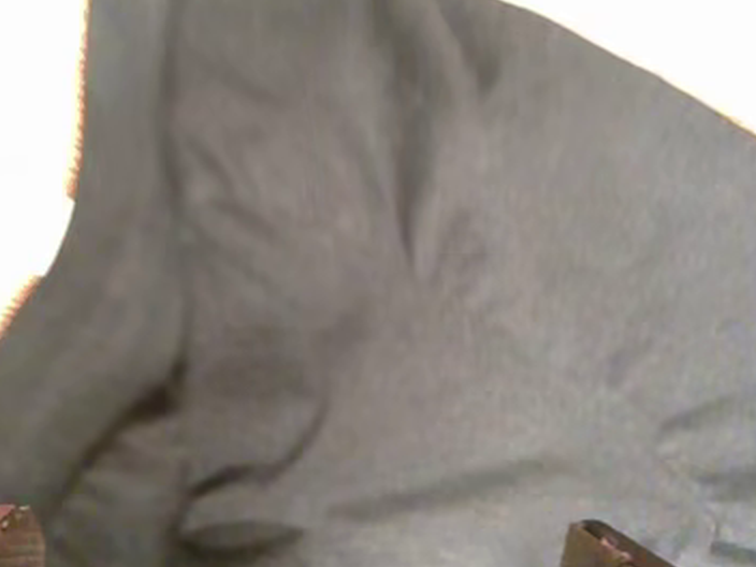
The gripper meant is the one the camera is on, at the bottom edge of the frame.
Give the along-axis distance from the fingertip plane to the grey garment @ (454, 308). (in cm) 13.0 cm
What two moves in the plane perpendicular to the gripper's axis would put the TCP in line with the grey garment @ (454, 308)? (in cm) 4.8 cm to the right; 3.0 cm down
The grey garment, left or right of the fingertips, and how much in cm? 4.8 cm to the right
